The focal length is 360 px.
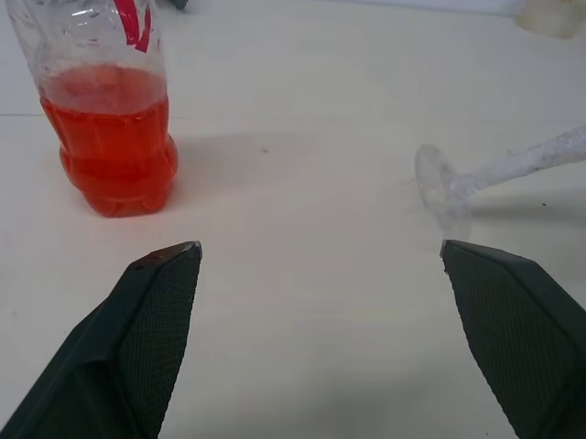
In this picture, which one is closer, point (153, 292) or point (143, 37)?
point (153, 292)

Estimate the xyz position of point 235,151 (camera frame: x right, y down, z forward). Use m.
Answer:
(-0.043, -0.053, 0.271)

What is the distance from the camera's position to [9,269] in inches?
7.02

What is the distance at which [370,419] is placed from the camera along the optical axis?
0.477 feet

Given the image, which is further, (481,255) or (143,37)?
(143,37)

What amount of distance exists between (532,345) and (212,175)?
0.709 feet

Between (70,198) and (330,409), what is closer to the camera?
(330,409)

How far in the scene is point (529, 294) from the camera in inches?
2.66

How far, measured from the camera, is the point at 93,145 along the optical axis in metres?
0.180

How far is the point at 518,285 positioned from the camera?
7.0 cm

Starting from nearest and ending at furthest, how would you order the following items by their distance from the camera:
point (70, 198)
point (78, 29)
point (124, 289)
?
point (124, 289) → point (78, 29) → point (70, 198)

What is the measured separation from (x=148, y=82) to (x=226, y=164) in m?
0.093

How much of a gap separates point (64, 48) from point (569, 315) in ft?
0.612

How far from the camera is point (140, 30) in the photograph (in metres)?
0.154

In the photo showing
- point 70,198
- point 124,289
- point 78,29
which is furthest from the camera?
point 70,198

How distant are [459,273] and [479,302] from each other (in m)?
0.012

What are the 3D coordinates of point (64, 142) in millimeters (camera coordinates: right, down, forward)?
(-118, -41, 183)

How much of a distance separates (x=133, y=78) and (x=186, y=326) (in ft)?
0.414

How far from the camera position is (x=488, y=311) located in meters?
0.080

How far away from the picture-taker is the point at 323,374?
0.525 feet

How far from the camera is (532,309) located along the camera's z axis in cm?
6.6

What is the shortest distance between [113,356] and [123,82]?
0.469 feet

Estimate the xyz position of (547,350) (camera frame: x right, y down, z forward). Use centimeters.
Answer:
(4.5, 2.3, 6.3)
